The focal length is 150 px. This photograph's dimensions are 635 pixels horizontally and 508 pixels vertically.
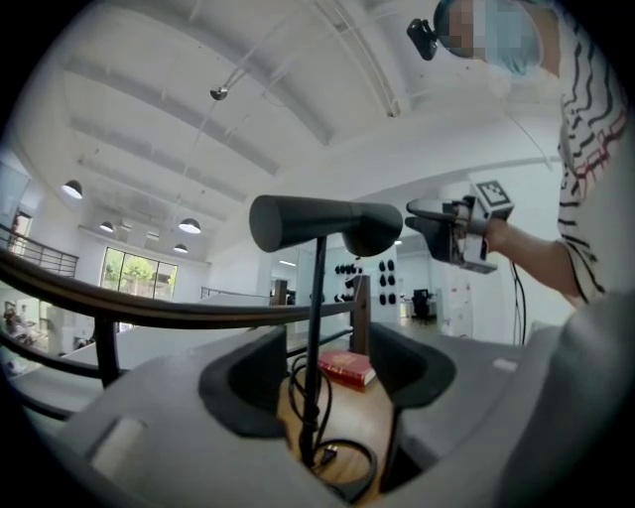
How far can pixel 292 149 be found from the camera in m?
3.279

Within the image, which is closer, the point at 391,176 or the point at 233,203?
the point at 391,176

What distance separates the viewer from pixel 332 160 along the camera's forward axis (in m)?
2.870

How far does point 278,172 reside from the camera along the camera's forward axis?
3.942 metres

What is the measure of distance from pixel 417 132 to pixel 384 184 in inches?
49.99

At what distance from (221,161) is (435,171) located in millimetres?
4776

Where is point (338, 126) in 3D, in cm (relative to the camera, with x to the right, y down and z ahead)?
(34.6, -273.3, 269.8)

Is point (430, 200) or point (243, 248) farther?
point (243, 248)

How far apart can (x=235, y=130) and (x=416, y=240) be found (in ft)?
19.022

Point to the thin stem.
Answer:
(316, 337)

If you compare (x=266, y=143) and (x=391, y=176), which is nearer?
(x=391, y=176)

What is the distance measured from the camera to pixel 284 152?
11.008ft

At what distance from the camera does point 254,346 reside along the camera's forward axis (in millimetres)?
60

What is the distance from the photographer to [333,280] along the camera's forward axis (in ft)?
14.535

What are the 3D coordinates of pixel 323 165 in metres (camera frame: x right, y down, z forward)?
(0.022, -1.874, 2.978)

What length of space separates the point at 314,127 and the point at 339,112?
630 mm

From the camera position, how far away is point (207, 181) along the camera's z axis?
3.661 metres

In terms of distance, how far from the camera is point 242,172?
3.732m
